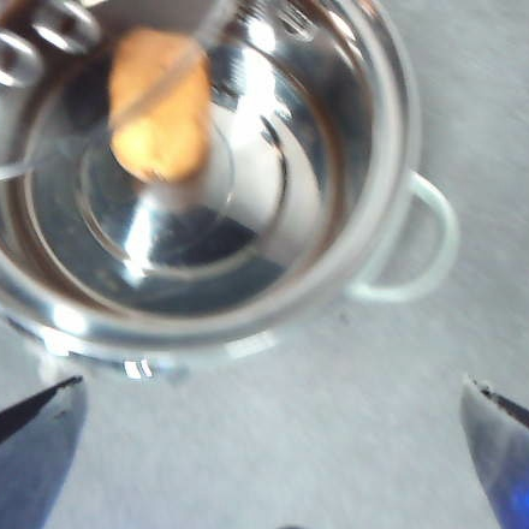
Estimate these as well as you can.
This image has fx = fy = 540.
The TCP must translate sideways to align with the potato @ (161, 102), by 6.2 cm to the left.
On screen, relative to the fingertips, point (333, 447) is lower.
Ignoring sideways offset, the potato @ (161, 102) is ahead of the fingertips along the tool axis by 17.5 cm.
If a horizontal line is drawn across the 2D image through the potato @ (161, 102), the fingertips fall below it.
